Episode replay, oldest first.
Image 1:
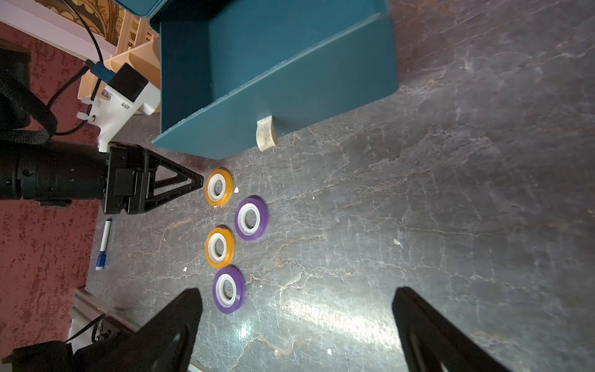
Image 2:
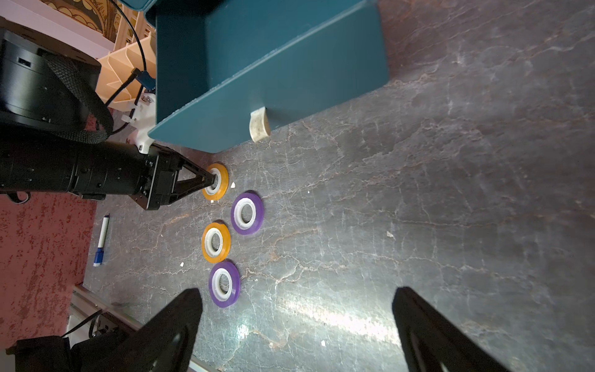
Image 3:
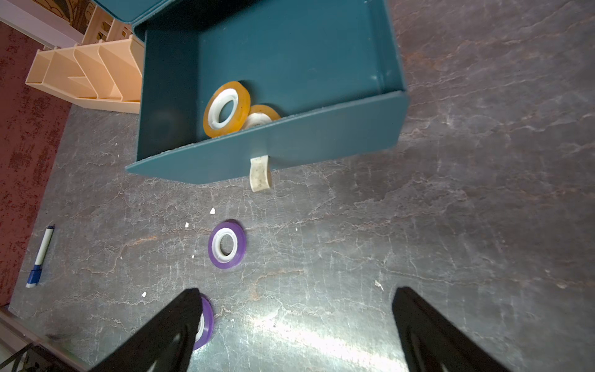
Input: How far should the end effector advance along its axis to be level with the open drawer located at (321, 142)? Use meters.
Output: 0.063m
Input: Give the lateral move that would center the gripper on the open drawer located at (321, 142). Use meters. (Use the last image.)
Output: right: 0.016m
